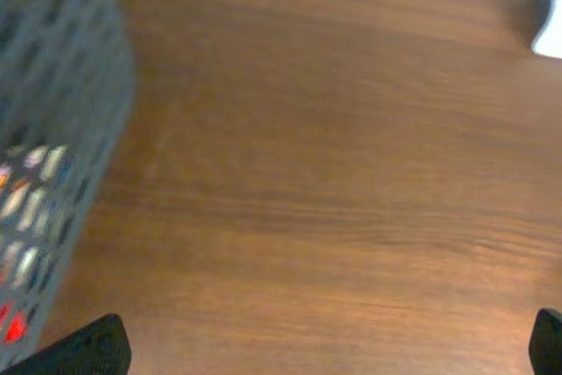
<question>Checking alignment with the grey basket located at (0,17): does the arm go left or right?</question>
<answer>left</answer>
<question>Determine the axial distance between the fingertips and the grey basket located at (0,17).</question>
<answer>about 5.6 in</answer>
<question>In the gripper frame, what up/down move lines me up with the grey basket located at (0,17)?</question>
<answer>2.4 in up</answer>
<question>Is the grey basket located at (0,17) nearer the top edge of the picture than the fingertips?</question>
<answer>yes</answer>
